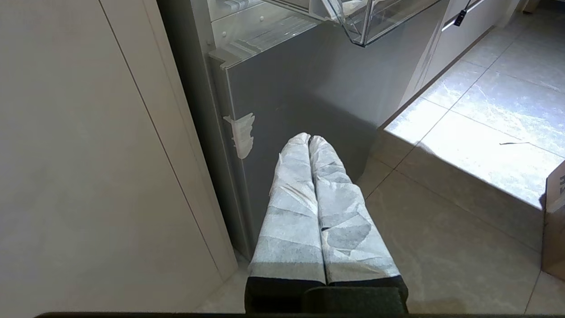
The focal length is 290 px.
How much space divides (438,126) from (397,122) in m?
0.216

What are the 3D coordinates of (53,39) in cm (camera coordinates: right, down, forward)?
(-26.0, -13.6, 34.0)

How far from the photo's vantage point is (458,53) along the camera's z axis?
1.980 meters

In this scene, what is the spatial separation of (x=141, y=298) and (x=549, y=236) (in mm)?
1400

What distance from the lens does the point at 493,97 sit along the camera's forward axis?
1.791 m

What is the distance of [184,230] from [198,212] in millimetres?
54

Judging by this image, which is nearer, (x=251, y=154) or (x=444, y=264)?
(x=251, y=154)

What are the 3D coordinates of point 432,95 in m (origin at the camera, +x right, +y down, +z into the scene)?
(0.902, -0.382, 1.795)

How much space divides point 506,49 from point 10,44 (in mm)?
2751

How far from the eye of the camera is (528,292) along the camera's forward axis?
1016mm

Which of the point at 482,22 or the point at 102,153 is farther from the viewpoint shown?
the point at 482,22

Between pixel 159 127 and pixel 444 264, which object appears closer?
pixel 159 127

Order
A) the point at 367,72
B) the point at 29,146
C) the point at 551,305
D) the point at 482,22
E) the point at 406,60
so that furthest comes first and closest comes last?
the point at 482,22, the point at 406,60, the point at 551,305, the point at 367,72, the point at 29,146

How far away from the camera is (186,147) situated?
1.917ft

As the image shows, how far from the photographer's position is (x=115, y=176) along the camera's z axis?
19.66 inches

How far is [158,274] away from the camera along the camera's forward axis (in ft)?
2.405

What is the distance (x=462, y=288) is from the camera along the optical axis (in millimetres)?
1021

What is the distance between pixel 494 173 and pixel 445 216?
38.7cm

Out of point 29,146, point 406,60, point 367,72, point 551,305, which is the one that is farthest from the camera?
point 406,60

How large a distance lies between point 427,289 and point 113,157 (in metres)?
1.042

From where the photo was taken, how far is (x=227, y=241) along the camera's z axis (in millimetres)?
906

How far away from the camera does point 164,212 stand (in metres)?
0.633

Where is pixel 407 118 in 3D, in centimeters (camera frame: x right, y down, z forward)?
(68.7, -22.1, 164.5)
